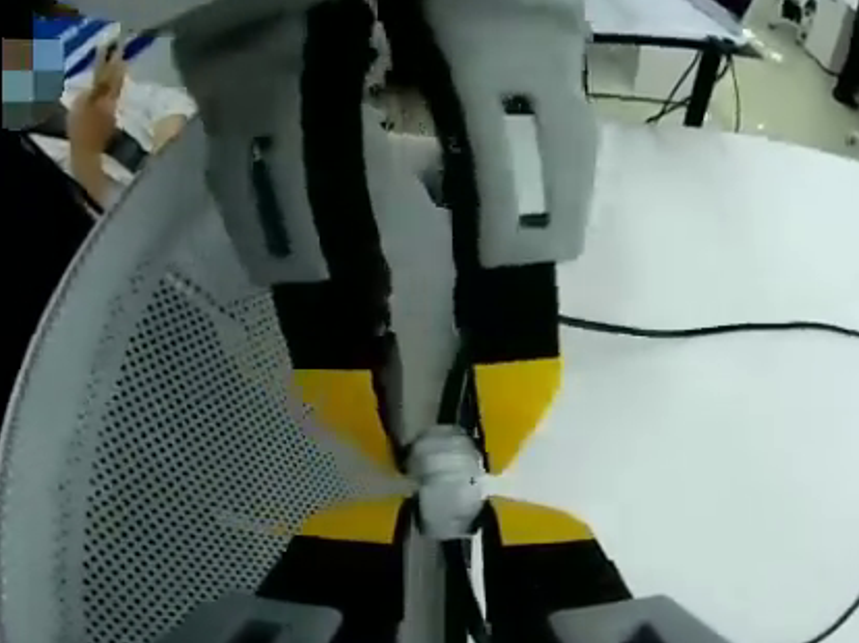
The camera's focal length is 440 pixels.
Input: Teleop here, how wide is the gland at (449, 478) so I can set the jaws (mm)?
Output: Roughly 18 mm.
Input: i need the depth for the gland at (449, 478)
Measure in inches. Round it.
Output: Roughly 4 in.
